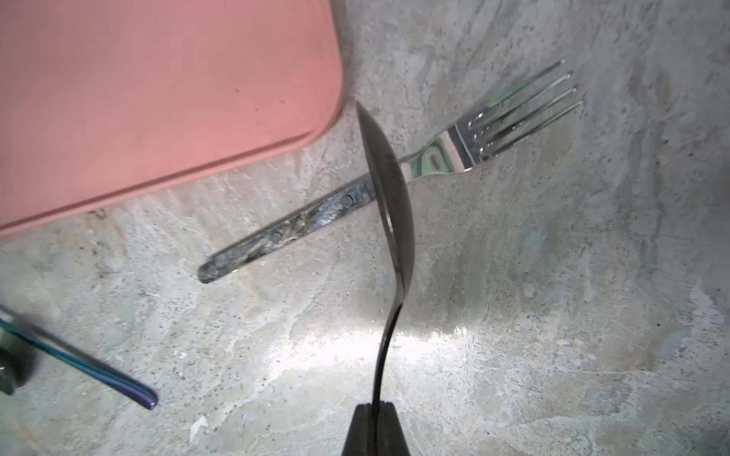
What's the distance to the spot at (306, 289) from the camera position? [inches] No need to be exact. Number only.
6
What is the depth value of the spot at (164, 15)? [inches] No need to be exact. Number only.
5
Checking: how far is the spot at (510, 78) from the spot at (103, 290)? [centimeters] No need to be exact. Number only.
27
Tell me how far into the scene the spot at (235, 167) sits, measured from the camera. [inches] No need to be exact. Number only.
6
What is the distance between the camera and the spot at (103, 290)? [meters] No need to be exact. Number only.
0.17
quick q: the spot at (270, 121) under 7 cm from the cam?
Nope
